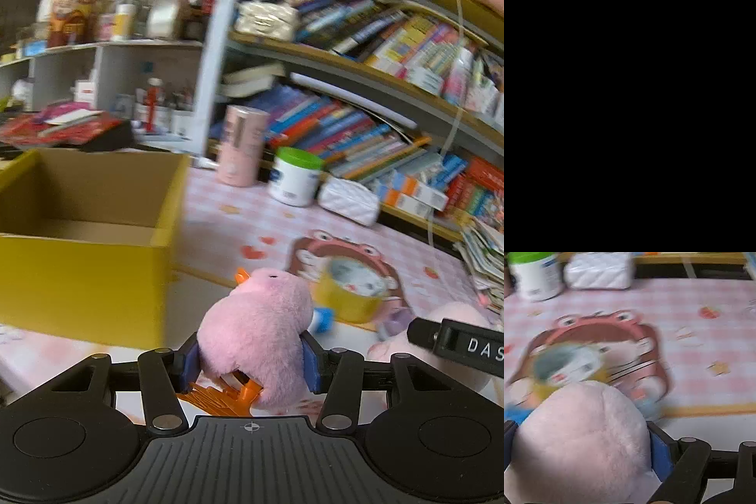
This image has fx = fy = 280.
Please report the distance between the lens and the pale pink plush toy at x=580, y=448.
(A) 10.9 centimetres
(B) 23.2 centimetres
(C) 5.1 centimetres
(A)
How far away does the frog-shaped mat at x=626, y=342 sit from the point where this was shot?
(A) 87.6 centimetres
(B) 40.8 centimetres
(B)
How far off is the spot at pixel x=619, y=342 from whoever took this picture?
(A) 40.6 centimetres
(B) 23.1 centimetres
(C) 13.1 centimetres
(A)
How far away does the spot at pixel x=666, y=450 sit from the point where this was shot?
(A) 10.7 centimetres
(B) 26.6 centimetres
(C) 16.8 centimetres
(A)
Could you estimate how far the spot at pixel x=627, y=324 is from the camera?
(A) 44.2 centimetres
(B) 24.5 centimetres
(A)
